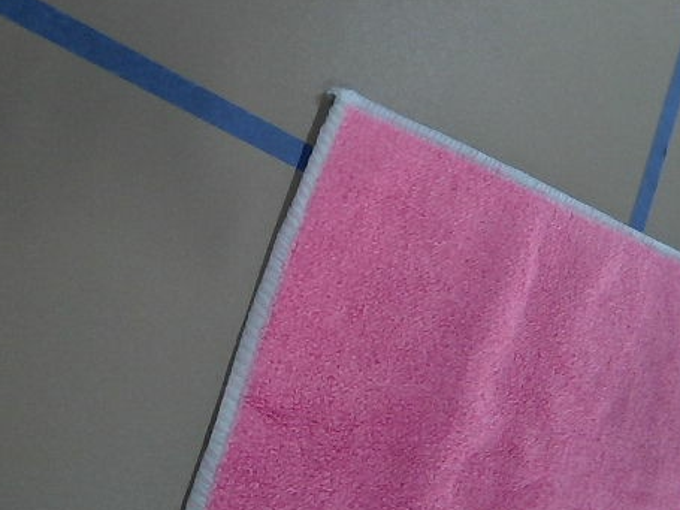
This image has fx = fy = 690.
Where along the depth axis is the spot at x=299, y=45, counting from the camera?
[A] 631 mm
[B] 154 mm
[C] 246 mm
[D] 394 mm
C
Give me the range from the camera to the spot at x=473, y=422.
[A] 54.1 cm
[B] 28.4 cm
B
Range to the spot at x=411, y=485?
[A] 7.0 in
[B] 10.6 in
B
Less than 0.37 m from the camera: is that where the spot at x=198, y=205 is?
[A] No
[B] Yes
B
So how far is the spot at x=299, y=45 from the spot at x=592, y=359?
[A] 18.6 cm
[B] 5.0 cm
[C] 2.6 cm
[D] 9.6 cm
A
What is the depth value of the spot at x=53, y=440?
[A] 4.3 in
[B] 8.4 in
B
